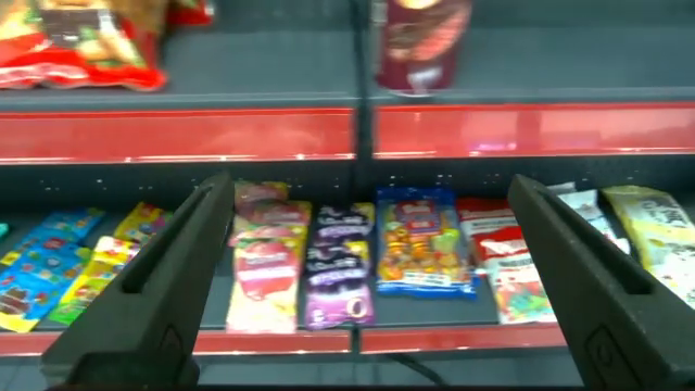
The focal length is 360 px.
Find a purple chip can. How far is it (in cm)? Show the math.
Location: (417, 49)
Edge pixels: (383, 40), (457, 50)
Apparent span = √((457 - 383)² + (50 - 40)²) = 75 px
Physical span ≈ 5.2 cm
Depth = focal length · physical span / apparent span = 360 · 5.2 / 75 = 25.0 cm
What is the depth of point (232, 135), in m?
0.276
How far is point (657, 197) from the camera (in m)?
0.748
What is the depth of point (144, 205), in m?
0.738
